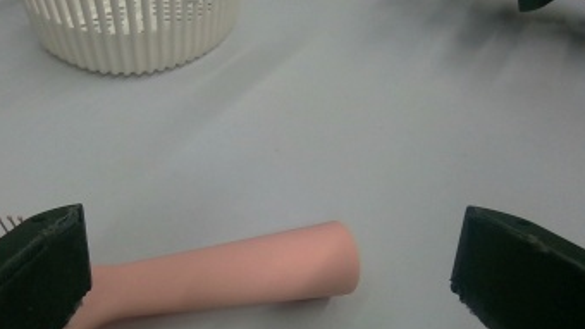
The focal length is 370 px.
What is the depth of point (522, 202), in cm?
21.0
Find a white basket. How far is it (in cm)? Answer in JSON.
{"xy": [119, 30], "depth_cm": 20.6}
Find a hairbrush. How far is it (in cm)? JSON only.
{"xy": [295, 266], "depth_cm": 14.3}
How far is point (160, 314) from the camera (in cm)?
15.3
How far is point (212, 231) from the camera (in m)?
0.179
